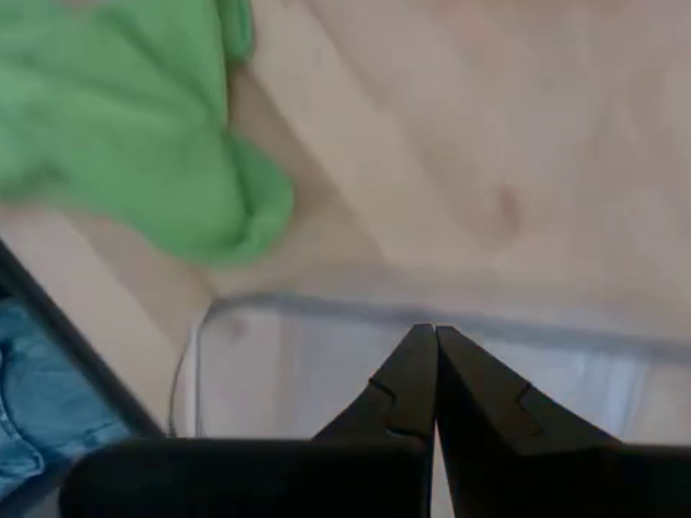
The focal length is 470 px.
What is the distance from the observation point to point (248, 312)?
0.281 m

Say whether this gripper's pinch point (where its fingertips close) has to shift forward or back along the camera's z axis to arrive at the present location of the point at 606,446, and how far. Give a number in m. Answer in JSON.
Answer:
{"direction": "back", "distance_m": 0.070}

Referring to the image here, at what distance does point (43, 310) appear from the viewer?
12.00 inches

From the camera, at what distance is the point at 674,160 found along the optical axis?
224mm

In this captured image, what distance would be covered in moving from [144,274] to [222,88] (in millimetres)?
119

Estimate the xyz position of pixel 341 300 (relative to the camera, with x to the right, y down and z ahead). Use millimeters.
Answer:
(-1, 24, 270)

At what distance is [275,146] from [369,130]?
0.171 ft

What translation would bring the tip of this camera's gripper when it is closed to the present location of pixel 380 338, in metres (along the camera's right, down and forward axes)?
(-0.001, 0.027, 0.162)

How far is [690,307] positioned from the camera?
0.774 ft

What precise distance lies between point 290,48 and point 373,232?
10.6cm

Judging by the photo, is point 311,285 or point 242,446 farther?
point 311,285

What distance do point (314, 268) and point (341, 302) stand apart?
0.99 inches

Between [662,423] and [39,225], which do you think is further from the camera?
[39,225]

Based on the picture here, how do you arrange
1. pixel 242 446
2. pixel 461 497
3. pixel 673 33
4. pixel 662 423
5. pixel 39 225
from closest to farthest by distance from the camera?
pixel 242 446 → pixel 461 497 → pixel 673 33 → pixel 662 423 → pixel 39 225

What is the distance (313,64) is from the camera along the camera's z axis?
0.812 feet

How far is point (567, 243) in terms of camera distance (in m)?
0.241

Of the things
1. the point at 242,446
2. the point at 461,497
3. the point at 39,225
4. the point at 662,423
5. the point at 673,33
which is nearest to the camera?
the point at 242,446

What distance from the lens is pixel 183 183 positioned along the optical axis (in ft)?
0.780

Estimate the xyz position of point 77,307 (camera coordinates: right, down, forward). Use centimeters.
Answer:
(-16.2, 2.9, 30.0)

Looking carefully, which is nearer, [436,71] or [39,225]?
[436,71]

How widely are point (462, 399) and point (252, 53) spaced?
229mm

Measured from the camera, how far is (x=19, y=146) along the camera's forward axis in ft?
0.739

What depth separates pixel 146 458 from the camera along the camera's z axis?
0.118ft

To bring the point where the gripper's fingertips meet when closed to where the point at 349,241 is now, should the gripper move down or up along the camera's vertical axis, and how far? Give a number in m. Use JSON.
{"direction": "up", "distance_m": 0.029}

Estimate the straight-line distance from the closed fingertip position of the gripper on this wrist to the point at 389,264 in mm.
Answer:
154

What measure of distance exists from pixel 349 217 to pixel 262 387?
117mm

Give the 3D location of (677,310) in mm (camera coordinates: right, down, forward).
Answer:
(182, 28, 237)
